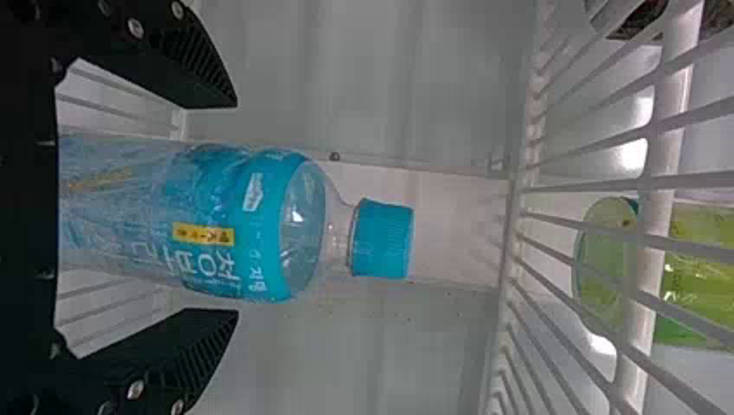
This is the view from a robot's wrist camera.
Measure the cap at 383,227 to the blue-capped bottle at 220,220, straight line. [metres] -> 0.059
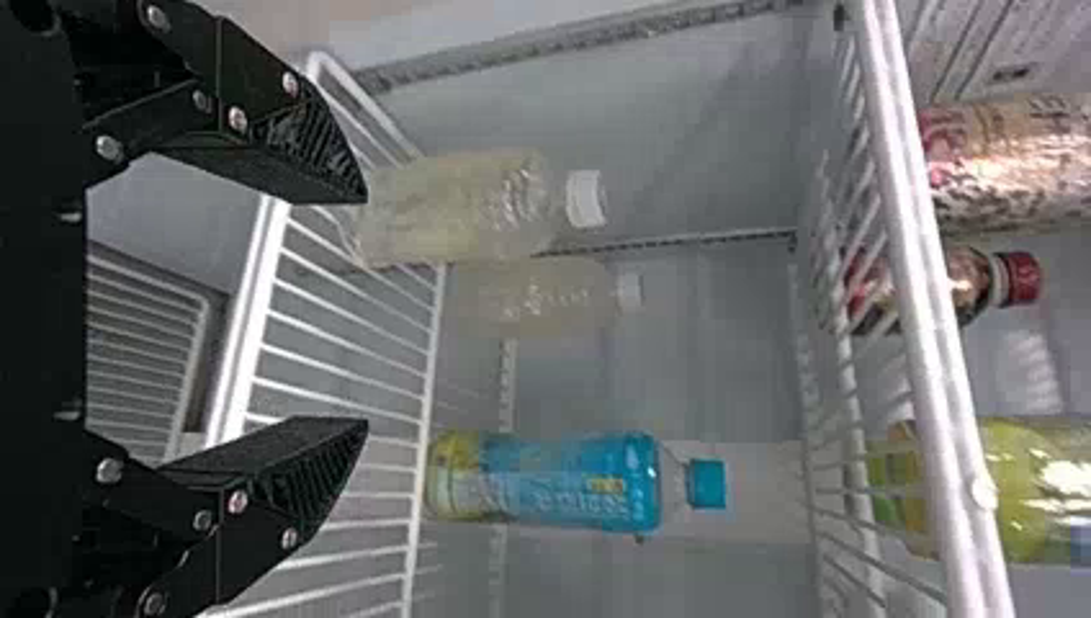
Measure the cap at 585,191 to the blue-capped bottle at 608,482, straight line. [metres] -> 0.180
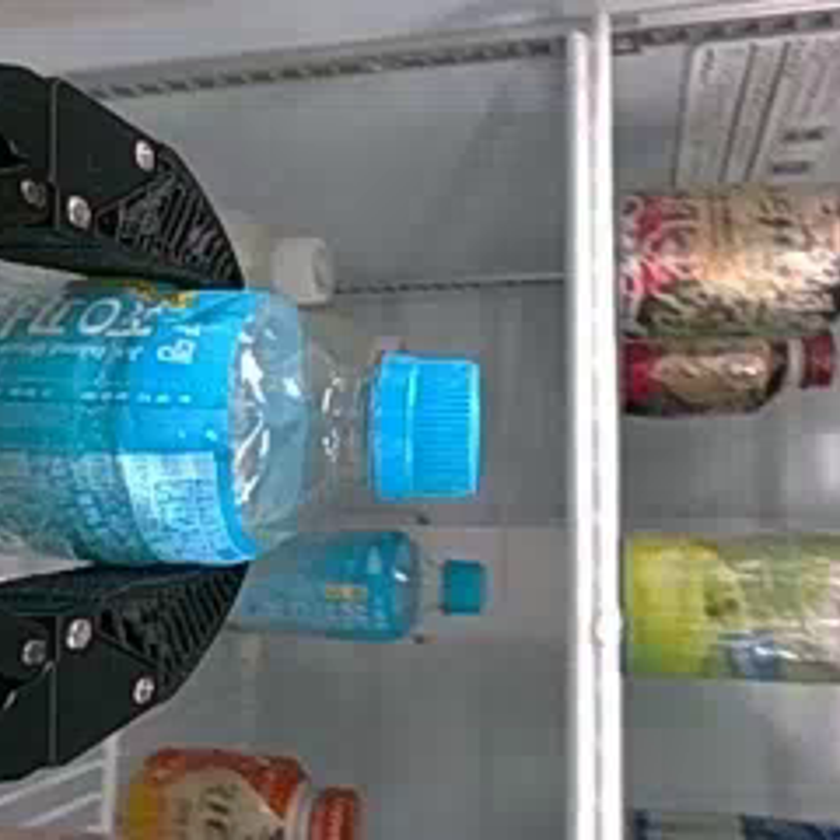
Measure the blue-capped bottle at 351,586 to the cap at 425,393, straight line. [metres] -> 0.274
